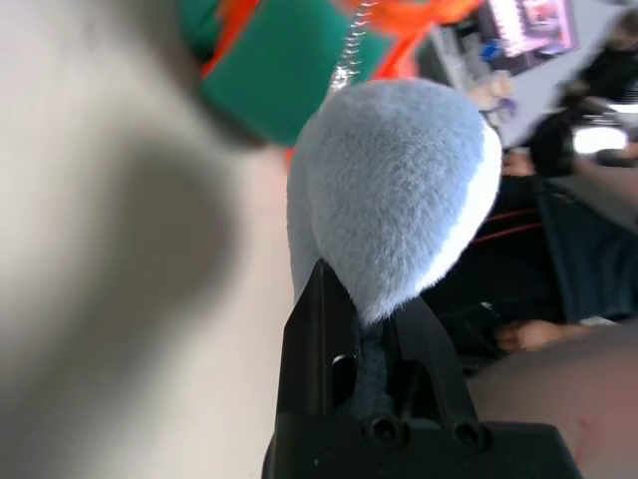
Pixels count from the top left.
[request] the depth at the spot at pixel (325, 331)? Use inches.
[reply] 3.3
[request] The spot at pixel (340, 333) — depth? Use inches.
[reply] 3.3
